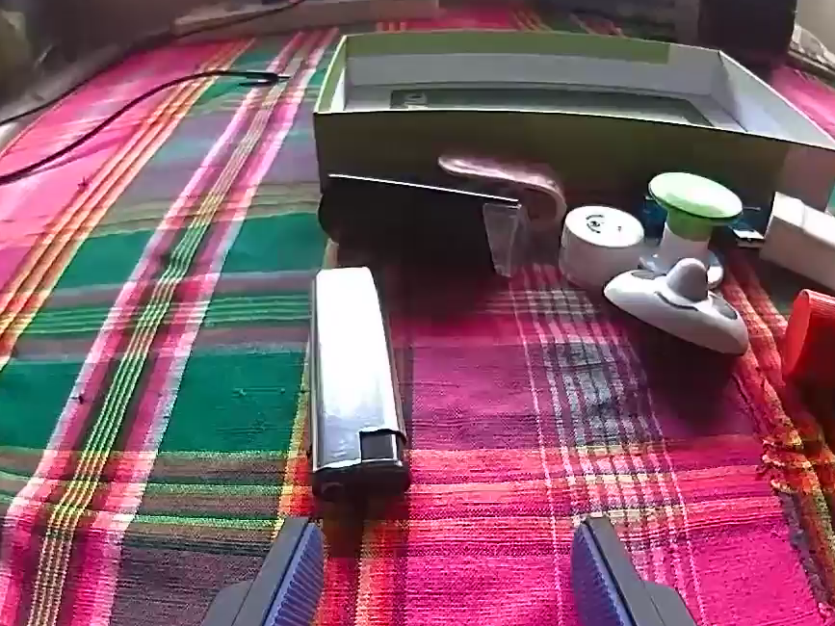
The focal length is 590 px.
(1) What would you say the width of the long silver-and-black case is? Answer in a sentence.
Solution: To fit around the long silver-and-black case, the fingers should spread 2.2 cm.
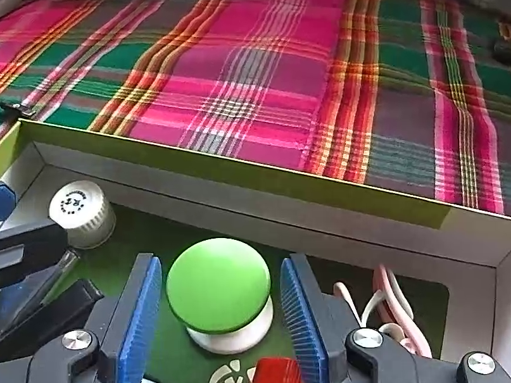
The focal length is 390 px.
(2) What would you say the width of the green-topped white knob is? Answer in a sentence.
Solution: To fit around the green-topped white knob, the fingers should spread 3.2 cm.
